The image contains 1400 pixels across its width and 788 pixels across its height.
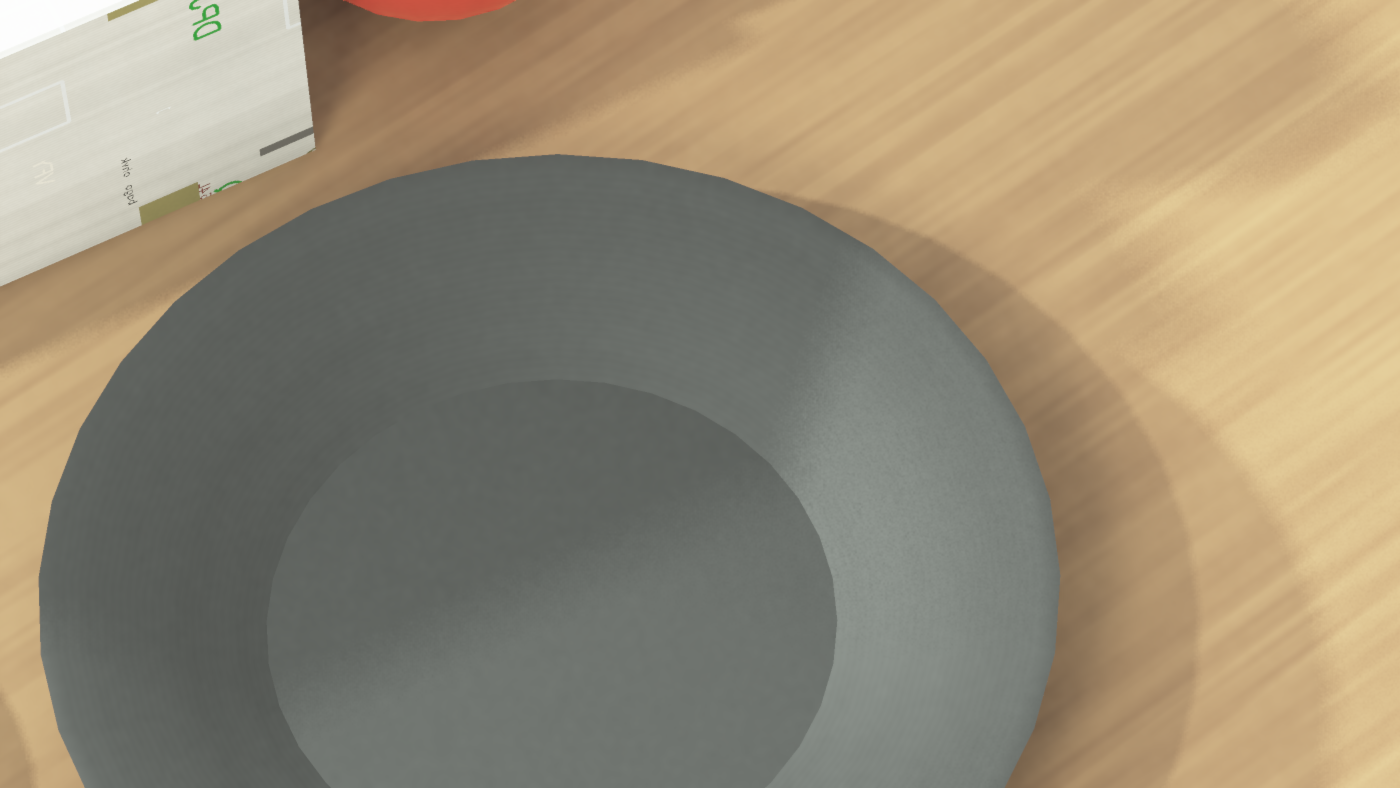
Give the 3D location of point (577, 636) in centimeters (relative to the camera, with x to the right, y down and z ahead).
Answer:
(-2.1, 4.2, 102.1)

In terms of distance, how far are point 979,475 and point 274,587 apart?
0.12 m

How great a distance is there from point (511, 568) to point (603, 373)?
0.04 meters

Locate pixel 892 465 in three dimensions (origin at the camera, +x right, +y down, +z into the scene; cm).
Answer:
(3.4, 1.2, 103.1)

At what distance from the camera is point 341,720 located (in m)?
1.01

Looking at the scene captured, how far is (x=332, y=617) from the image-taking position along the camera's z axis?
1.02 meters

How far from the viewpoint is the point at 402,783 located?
100.7 cm

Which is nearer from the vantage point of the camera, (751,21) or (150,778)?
(150,778)

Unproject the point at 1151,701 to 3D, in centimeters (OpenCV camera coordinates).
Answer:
(7.8, 5.3, 101.8)

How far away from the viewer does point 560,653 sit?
1020 millimetres

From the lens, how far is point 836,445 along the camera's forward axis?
1.04 metres

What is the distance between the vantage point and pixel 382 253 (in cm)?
105.0

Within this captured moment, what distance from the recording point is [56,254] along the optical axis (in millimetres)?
1066

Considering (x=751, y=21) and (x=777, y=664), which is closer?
(x=777, y=664)

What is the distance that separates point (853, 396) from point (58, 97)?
14.9 centimetres

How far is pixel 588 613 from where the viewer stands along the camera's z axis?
1024mm

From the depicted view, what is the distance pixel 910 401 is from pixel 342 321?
10.2 cm

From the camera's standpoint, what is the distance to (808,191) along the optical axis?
1.07m

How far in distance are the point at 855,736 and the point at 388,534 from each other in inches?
3.61
